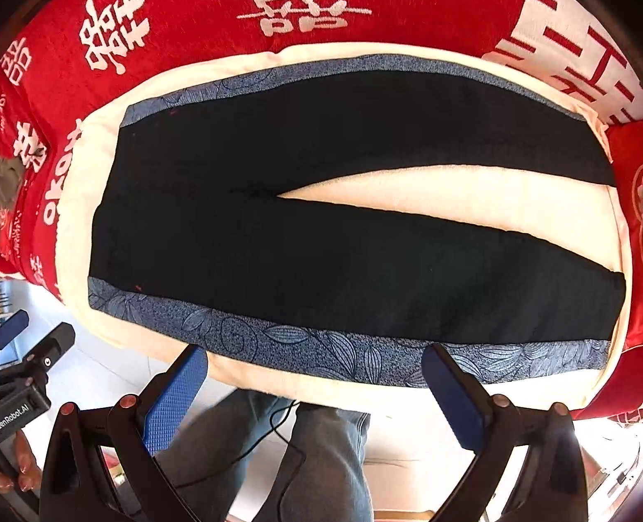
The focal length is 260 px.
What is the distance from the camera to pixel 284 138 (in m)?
0.260

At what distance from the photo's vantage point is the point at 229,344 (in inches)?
10.44

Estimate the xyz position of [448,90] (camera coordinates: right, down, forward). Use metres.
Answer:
(0.157, -0.212, 0.232)

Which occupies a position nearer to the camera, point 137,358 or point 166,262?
point 166,262

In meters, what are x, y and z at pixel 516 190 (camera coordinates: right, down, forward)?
(0.219, -0.082, 0.216)

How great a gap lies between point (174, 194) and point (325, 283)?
22.2 cm

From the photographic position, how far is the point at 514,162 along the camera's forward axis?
21.3 cm

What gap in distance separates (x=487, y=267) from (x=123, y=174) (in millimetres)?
494

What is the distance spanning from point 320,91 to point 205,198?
0.620ft

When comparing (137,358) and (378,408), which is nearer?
(378,408)

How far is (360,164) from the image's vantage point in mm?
242

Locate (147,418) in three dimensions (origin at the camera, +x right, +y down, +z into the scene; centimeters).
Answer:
(-5.7, 5.1, 5.7)

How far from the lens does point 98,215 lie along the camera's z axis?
0.288 metres

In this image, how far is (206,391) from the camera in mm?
805

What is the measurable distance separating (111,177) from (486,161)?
1.740 ft

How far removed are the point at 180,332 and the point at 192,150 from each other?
235 mm

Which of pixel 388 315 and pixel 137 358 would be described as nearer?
pixel 388 315

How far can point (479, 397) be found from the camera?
2.60 inches

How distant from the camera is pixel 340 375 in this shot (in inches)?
9.31

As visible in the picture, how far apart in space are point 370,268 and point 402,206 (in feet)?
0.230

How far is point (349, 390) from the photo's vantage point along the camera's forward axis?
249mm
